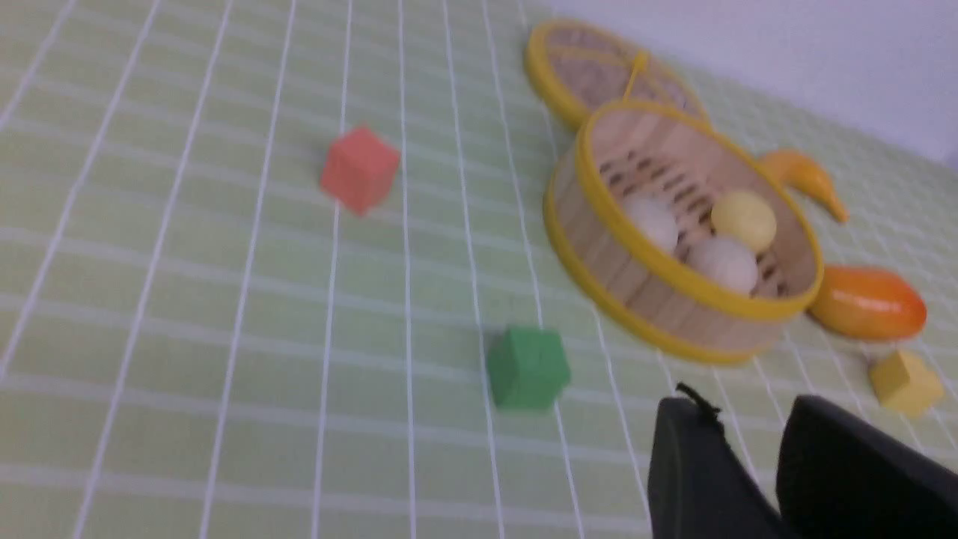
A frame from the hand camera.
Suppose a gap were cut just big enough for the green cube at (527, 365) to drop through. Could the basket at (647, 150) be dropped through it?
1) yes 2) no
2) no
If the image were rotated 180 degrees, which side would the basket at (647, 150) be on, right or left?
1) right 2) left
2) left
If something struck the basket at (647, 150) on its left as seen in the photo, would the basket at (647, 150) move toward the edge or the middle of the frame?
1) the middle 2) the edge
2) the edge
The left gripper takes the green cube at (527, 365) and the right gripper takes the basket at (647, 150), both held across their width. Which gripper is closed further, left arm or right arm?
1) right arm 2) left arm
2) left arm
